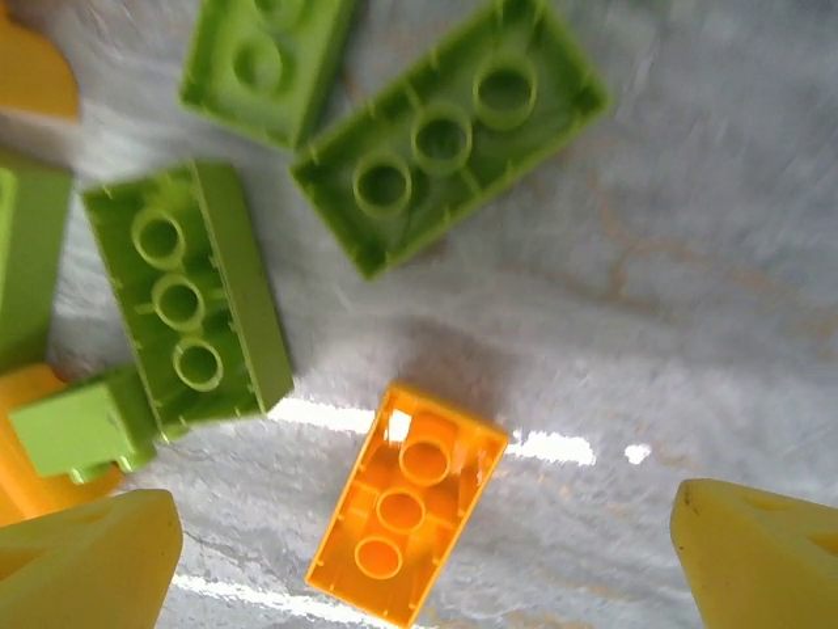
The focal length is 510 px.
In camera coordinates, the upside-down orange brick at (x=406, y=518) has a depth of 13 cm.
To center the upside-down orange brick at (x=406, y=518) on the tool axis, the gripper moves 0 cm to the left and 3 cm down.
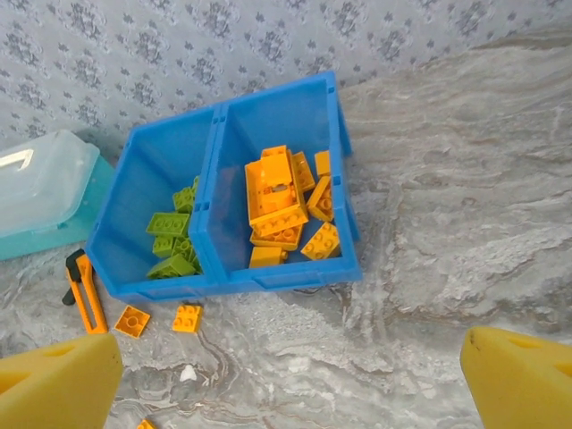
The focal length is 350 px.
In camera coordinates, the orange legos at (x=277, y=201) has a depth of 42 cm.
